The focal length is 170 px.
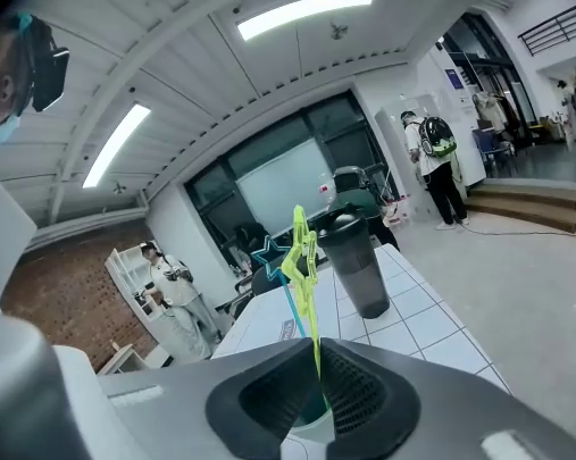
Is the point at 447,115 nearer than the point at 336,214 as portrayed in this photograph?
No

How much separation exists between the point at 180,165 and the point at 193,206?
0.830 meters

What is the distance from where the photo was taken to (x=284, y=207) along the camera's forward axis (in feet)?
10.710

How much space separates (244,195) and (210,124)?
1.371 metres

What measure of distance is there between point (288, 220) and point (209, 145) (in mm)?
1910

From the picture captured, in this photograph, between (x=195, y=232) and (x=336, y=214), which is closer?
(x=336, y=214)

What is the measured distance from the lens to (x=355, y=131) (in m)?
2.787

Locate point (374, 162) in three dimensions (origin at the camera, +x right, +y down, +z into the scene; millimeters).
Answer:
(1529, -1276, 2836)

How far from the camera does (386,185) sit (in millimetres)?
2788

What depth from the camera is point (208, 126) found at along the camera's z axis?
8.606ft

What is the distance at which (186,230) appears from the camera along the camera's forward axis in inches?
125.25

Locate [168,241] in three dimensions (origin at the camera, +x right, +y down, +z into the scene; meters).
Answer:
(-2.438, 0.171, 3.266)

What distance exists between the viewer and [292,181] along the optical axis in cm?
315.0

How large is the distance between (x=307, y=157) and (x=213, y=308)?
3523 mm

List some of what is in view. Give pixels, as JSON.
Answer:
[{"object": "star stick", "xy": [305, 286]}]

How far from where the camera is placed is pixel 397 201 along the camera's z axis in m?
2.540

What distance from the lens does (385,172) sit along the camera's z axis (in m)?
2.756

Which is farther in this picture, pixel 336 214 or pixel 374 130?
pixel 374 130
